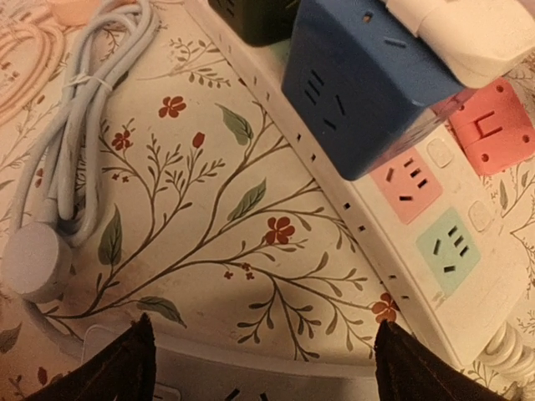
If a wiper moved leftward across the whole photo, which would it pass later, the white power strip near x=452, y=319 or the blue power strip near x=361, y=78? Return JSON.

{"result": "the blue power strip"}

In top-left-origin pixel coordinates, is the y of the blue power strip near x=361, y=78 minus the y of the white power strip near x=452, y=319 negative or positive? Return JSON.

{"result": "negative"}

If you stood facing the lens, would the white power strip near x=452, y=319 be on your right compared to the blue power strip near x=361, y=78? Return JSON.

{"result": "no"}

